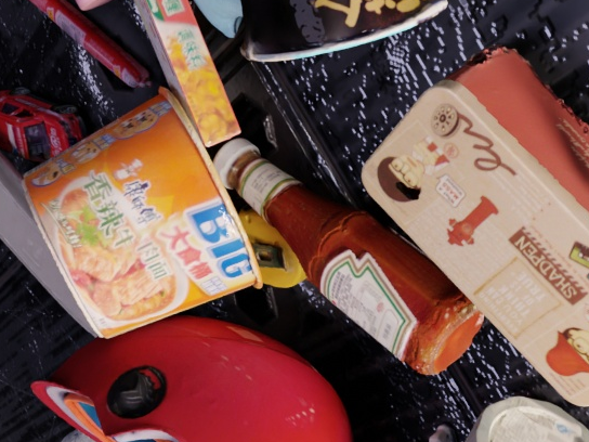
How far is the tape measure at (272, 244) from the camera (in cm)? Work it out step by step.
Endpoints: (251, 210), (288, 288)
True size ≈ 6.0 cm
Size in pixels = sqrt((288 - 251)^2 + (288 - 210)^2) = 86 px
Focal length ≈ 990 px
Distance from the camera = focal length * true size / size in pixels = 990 * 6.0 / 86 = 69.1 cm
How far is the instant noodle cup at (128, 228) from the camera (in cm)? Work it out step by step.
Endpoints: (102, 127), (191, 309)
True size ≈ 13.4 cm
Size in pixels = sqrt((191 - 102)^2 + (309 - 127)^2) = 203 px
Distance from the camera = focal length * true size / size in pixels = 990 * 13.4 / 203 = 65.3 cm
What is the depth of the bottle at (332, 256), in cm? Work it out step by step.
Endpoints: (220, 147), (465, 353)
True size ≈ 20.0 cm
Size in pixels = sqrt((465 - 220)^2 + (353 - 147)^2) = 320 px
Distance from the camera = focal length * true size / size in pixels = 990 * 20.0 / 320 = 61.9 cm
